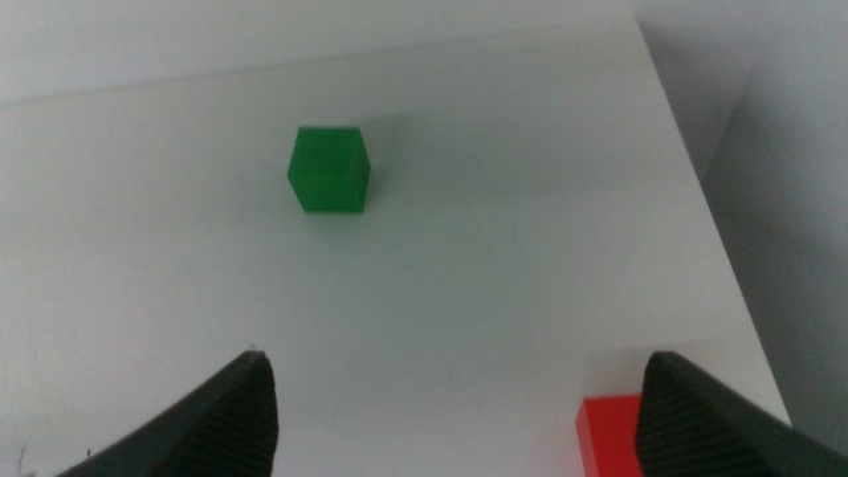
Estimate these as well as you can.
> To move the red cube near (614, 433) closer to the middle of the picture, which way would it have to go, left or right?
left
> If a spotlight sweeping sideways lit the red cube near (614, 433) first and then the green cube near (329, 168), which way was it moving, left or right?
left
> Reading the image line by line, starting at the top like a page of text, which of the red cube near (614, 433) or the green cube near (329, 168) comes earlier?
the green cube
